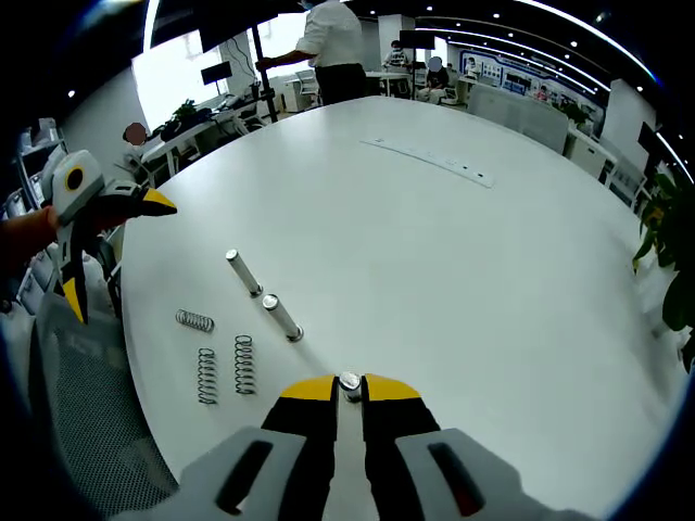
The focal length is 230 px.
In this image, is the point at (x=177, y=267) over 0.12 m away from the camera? yes
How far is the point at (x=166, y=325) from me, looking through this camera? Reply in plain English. The point at (x=166, y=325) sits about 0.203 m away.
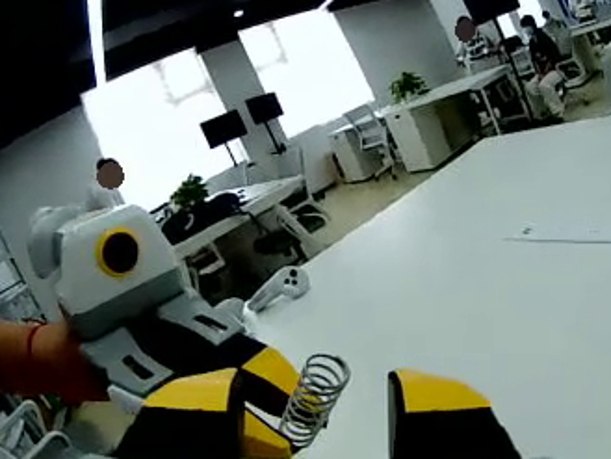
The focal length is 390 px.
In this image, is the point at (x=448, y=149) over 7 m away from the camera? no
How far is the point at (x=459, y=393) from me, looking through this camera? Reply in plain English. The point at (x=459, y=393) sits about 0.085 m away.
